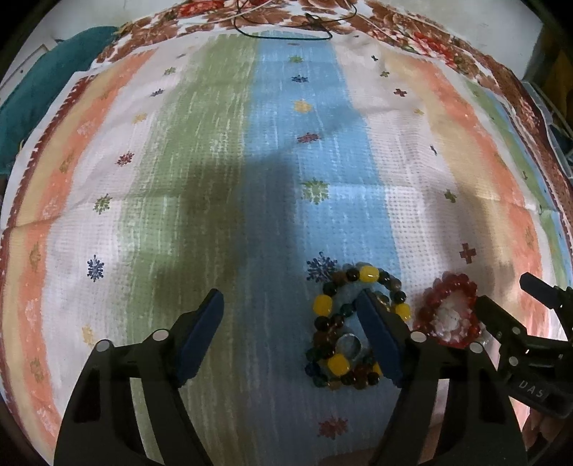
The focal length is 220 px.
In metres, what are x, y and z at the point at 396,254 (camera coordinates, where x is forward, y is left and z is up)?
(0.152, -0.080, -0.014)

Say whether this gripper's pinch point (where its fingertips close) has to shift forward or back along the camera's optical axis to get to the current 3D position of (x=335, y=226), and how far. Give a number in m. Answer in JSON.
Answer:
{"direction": "forward", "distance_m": 0.027}

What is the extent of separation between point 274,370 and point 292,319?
36mm

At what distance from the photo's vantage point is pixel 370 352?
12.9 cm

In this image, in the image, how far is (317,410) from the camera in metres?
0.112

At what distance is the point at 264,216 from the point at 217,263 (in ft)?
0.155

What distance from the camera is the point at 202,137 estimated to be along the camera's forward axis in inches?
7.11

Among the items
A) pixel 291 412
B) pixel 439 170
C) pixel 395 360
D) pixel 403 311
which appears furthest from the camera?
pixel 439 170

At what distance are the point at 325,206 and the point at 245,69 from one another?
229 millimetres

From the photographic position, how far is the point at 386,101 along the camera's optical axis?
0.729 ft

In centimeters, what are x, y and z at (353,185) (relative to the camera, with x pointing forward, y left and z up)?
(17.0, -5.1, 4.2)

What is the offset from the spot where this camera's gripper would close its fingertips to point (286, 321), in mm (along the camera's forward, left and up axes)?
(4, 2, -19)

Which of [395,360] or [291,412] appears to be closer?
[395,360]

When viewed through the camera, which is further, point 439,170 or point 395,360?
point 439,170

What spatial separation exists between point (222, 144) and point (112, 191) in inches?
4.60

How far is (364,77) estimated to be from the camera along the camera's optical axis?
241 mm

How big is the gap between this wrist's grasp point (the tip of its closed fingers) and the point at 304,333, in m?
0.029

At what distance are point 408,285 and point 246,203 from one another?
13.6 cm

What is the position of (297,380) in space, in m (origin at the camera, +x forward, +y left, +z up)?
(0.120, -0.004, -0.093)

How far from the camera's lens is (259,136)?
0.185 metres

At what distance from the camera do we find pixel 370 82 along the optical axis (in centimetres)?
23.6

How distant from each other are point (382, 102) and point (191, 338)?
296mm

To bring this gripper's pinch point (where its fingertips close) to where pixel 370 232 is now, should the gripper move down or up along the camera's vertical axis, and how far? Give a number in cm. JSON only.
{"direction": "up", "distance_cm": 3.8}

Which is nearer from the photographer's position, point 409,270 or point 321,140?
point 409,270

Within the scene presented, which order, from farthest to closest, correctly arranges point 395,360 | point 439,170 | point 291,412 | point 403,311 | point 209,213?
point 439,170 > point 209,213 > point 403,311 > point 291,412 > point 395,360

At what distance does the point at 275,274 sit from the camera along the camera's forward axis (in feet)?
0.476

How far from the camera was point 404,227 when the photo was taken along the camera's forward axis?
16.0 centimetres
